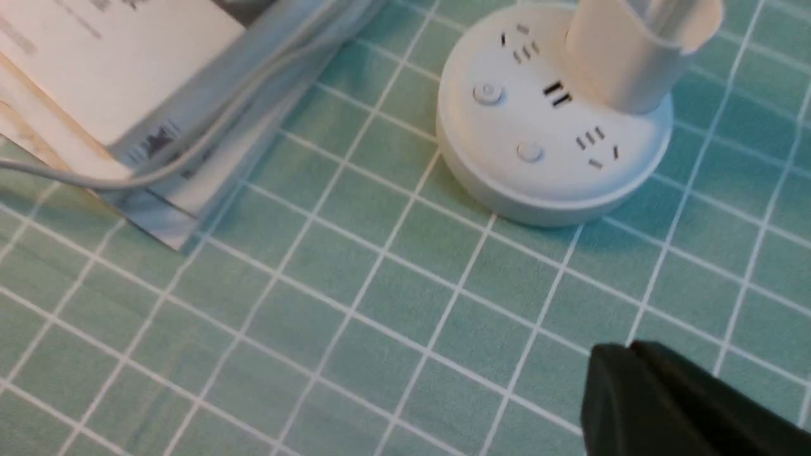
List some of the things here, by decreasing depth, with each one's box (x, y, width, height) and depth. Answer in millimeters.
1. white book: [0, 0, 276, 148]; 319 mm
2. white round device: [437, 4, 236, 223]; 319 mm
3. white book: [0, 0, 380, 217]; 317 mm

